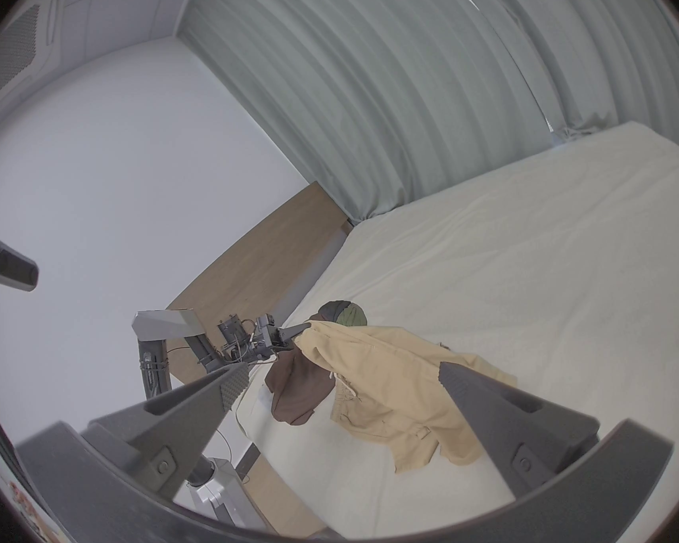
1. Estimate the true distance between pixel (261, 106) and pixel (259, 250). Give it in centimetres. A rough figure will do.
Roughly 107 centimetres.
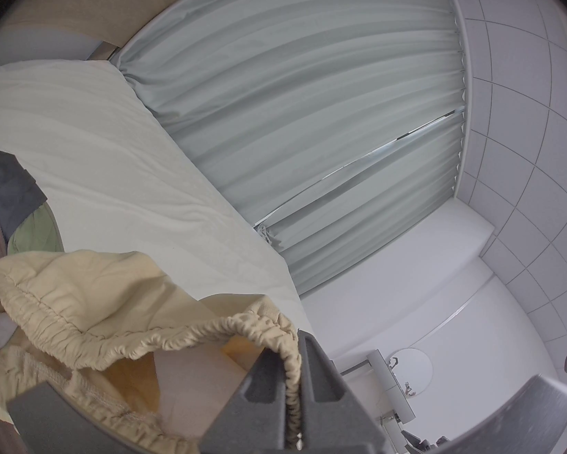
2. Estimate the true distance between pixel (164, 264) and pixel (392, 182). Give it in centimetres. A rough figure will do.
Roughly 178 centimetres.
